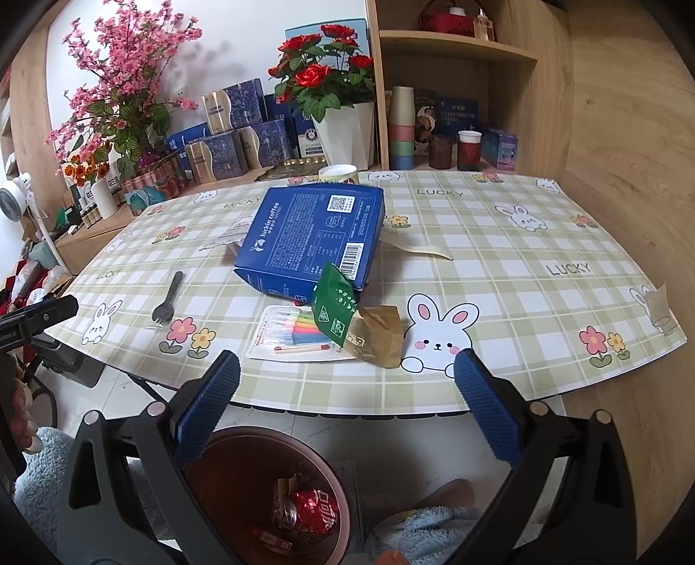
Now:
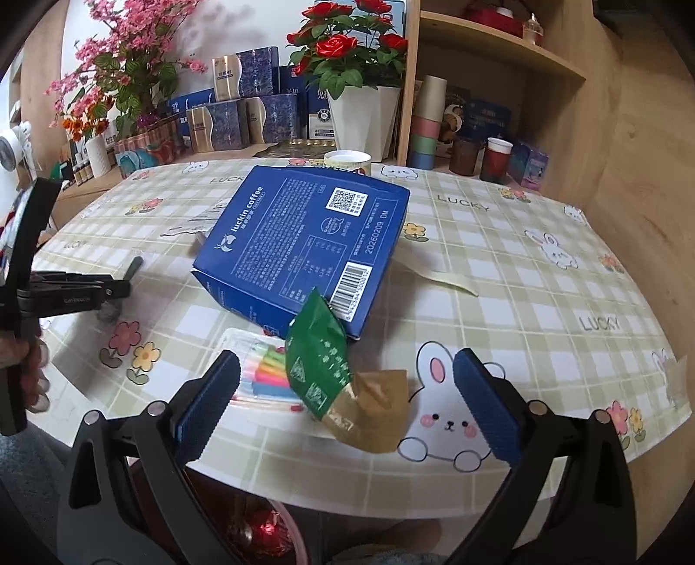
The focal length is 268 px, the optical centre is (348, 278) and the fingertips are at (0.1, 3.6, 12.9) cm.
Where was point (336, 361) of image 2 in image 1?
[347, 299]
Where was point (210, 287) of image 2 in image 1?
[250, 278]
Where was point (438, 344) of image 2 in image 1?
[423, 295]
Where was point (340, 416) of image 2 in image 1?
[355, 336]
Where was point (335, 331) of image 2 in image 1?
[345, 283]
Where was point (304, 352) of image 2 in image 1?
[326, 301]
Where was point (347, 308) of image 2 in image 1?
[351, 272]
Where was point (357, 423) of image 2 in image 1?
[367, 339]
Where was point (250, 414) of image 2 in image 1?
[293, 357]
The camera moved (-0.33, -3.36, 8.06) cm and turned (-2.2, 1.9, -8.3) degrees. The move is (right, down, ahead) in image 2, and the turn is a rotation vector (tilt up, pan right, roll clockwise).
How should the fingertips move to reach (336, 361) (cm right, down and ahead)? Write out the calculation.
Same point in image 1: (347, 299)
Lens distortion: small
Without the rotation = (347, 299) rotated by (2.2, -1.9, 8.3) degrees = (336, 288)
Disparity in y = 288 - 361 = -73 px
Pixels from centre = 288 - 278 = 10 px
Depth = (focal length * move down - pixels from centre * move ahead) / disparity = (268 * (-3.36) - 10 * 8.06) / (-73) = (-900.48 - 80.6) / (-73) = -981.08 / (-73) = 13.4 cm
Right of the camera = (x - centre x) * depth / focal length = (336 - 348) * 13.4 / 268 = -0.6 cm
Down from the camera = (y - centre y) * depth / focal length = (361 - 278) * 13.4 / 268 = 4.2 cm
From the fingertips = (right, down, depth) - fingertips = (-0.6, 4.2, 13.4) - (0.1, 3.6, 12.9) = (-0.7, 0.6, 0.5) cm
Between the fingers? yes
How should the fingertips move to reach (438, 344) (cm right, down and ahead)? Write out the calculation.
Same point in image 1: (423, 295)
Lens distortion: too large to triangulate
Depth by eye: about 19.6 cm
Right of the camera: about 7.1 cm
Down from the camera: about 5.2 cm
From the fingertips = (right, down, depth) - fingertips = (7.1, 5.2, 19.6) - (0.1, 3.6, 12.9) = (7.0, 1.6, 6.7) cm
Between the fingers? no
